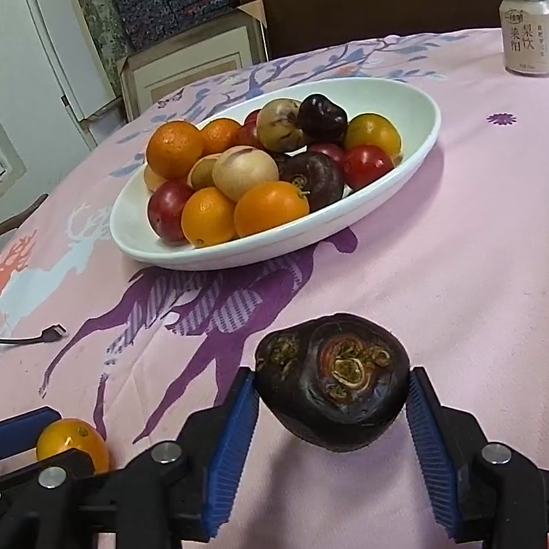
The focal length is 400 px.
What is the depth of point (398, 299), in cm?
19.0
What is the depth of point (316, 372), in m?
0.108
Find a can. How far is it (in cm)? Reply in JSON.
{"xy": [526, 13], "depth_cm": 30.8}
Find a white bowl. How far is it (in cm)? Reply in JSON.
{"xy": [404, 104], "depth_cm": 29.4}
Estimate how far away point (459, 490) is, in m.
0.071
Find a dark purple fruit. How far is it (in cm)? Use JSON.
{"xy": [332, 379], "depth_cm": 10.8}
